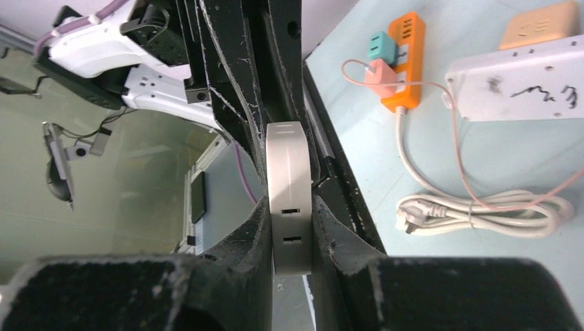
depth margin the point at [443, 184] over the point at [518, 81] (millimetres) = 87
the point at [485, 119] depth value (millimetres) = 350
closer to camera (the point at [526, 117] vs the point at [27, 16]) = point at [526, 117]
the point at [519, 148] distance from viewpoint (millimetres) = 325
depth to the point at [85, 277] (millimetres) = 33
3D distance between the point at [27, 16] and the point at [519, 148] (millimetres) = 901
